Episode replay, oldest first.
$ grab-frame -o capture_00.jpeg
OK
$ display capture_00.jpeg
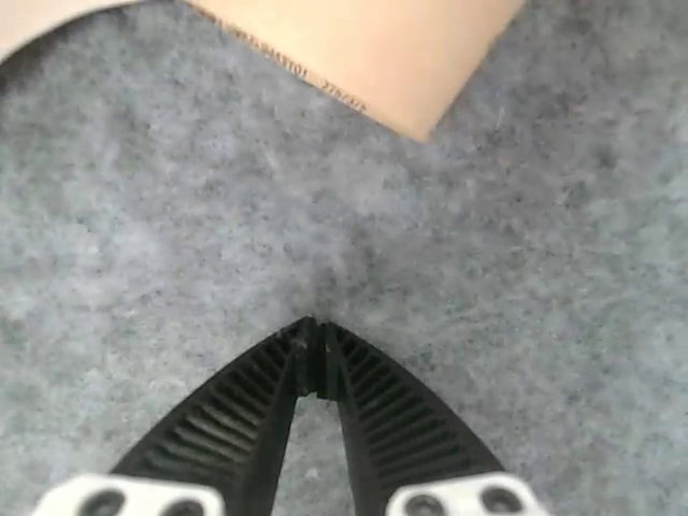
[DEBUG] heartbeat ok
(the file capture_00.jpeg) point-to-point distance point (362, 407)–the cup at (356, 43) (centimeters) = 7
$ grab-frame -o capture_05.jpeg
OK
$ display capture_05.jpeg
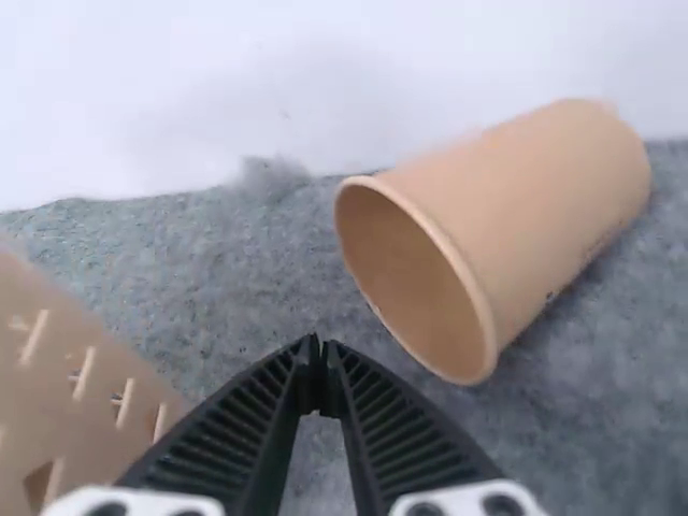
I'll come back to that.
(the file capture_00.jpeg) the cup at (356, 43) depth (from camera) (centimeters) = 7
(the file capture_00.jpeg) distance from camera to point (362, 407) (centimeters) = 10
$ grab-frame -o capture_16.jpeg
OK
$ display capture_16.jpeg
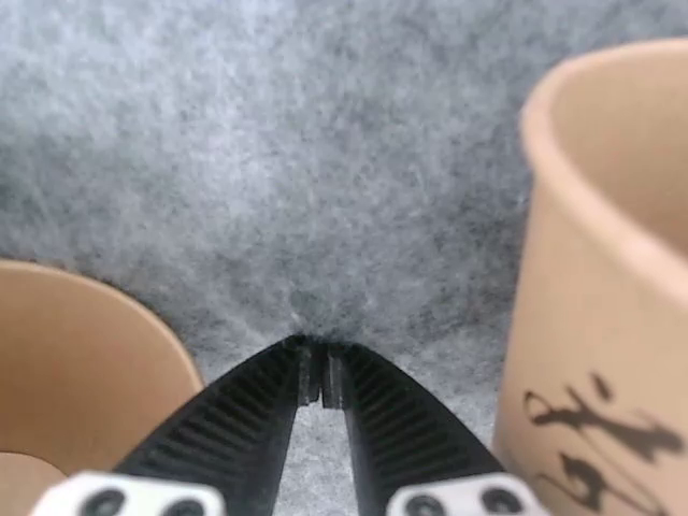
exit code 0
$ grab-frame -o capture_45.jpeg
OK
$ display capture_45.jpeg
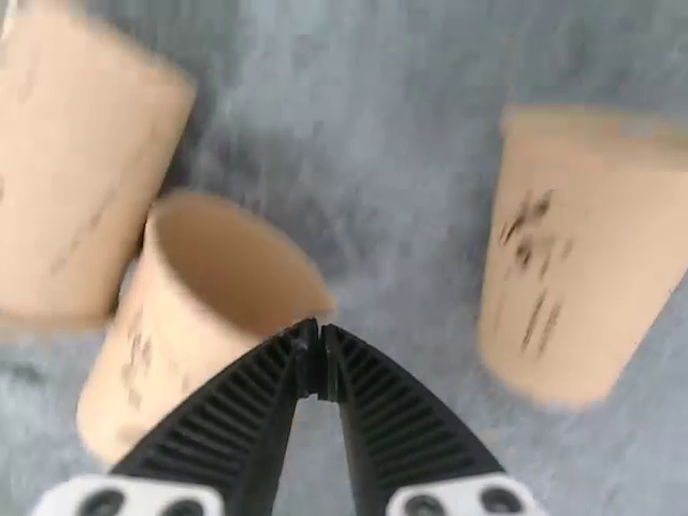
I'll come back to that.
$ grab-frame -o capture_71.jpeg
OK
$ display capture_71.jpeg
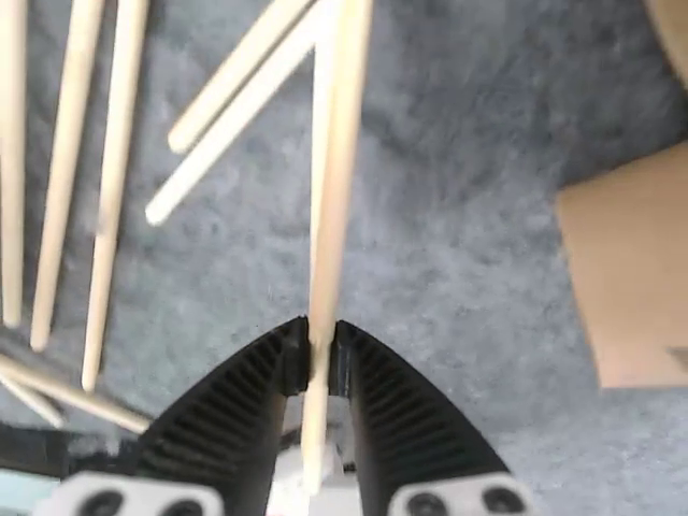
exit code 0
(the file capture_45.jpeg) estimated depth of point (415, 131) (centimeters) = 19
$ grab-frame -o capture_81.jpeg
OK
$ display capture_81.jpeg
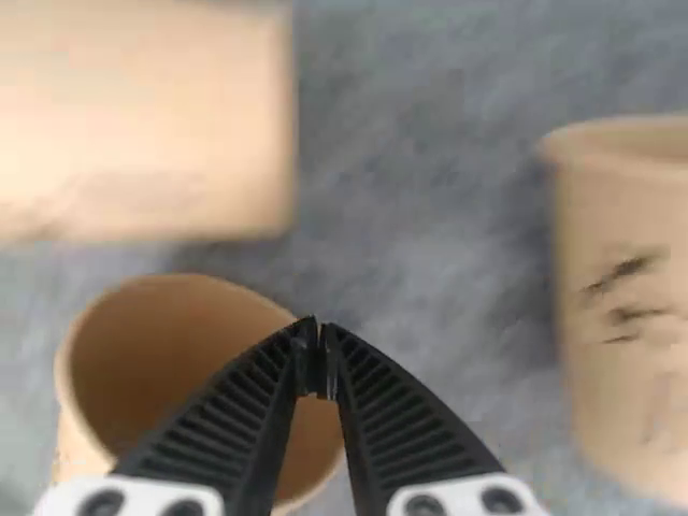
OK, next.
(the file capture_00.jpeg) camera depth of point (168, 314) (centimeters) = 12
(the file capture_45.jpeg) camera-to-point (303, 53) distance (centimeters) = 18
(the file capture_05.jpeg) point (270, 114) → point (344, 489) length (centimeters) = 19
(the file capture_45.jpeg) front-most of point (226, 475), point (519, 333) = point (226, 475)
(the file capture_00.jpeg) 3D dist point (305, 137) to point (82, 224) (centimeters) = 6
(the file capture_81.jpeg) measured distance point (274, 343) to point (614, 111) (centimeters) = 12
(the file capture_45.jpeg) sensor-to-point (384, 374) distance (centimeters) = 11
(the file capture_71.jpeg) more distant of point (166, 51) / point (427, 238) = point (427, 238)
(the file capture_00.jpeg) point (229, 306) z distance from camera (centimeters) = 12
